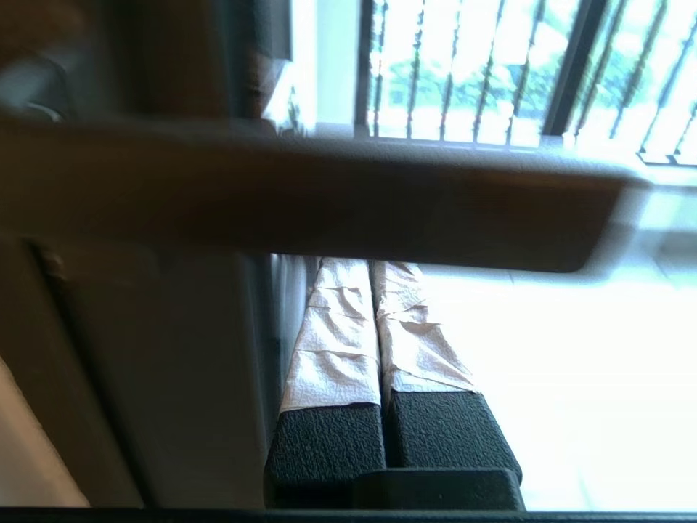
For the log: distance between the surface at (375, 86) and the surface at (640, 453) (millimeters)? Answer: 1512 mm
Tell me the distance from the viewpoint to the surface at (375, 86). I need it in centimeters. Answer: 190 cm
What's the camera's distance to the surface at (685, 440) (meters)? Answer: 1.30 m
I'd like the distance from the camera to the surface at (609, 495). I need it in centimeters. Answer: 117 cm
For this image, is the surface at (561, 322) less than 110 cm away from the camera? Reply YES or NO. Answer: NO
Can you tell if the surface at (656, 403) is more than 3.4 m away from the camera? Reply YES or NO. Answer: NO
